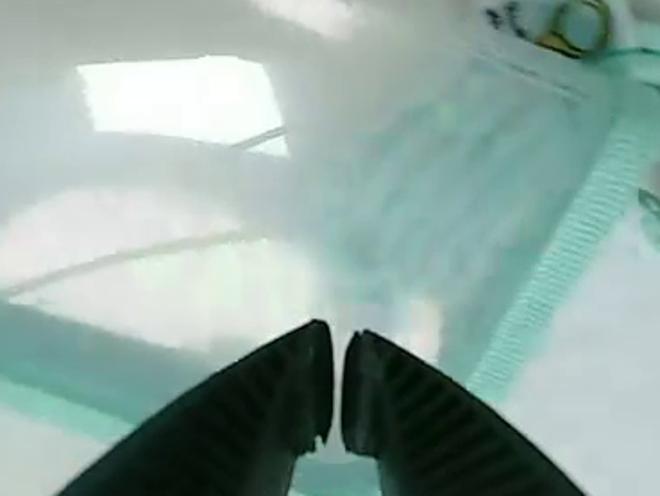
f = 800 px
Given the point at 462,299 and the point at 253,24, the farther one from the lens is the point at 462,299.
Seen from the camera, the point at 465,248 lies at a depth of 200 millimeters.
The point at 77,341 lies at roughly 216 millimeters from the camera.
